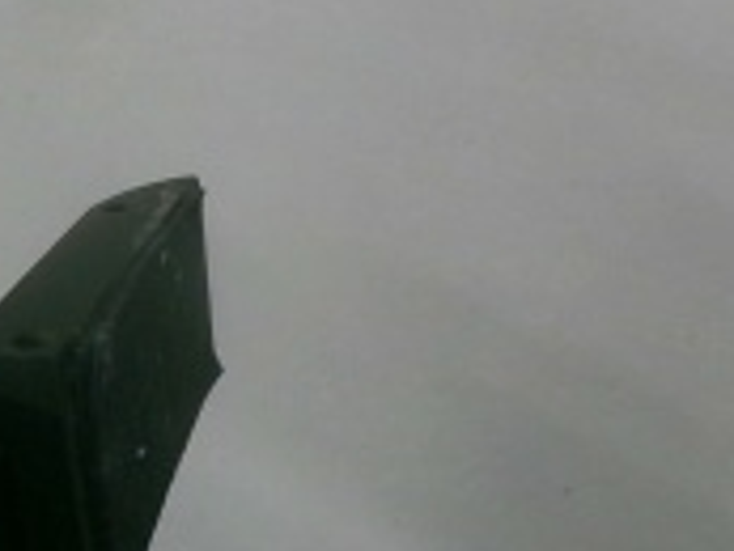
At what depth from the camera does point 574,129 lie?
17.8 cm

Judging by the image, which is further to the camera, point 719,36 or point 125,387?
point 719,36

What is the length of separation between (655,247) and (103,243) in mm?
109

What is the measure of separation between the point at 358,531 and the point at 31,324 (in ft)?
0.29

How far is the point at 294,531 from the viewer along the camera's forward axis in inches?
5.95

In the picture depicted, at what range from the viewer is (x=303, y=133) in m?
0.18

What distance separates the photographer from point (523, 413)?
0.506 feet

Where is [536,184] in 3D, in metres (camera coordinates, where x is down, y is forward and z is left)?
(-0.017, 0.173, -0.033)

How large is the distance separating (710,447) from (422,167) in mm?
73

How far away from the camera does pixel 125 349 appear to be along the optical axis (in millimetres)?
78

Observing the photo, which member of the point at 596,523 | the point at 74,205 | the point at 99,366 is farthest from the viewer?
the point at 74,205

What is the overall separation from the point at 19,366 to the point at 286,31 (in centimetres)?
14.1

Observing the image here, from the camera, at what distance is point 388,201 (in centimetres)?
17.6

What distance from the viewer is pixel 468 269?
167 mm

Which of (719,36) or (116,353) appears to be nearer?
(116,353)

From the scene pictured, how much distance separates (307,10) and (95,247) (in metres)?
0.13

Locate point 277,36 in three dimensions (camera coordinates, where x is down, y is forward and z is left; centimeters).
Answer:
(-5.2, 19.7, 1.9)

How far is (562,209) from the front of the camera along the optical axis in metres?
0.17

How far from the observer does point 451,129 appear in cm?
18.2

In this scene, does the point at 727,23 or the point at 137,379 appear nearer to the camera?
the point at 137,379

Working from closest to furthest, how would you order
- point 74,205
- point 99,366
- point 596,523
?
point 99,366 < point 596,523 < point 74,205

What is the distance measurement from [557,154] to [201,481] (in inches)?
3.45

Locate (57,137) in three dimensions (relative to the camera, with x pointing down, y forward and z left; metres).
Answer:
(-0.028, 0.191, 0.062)
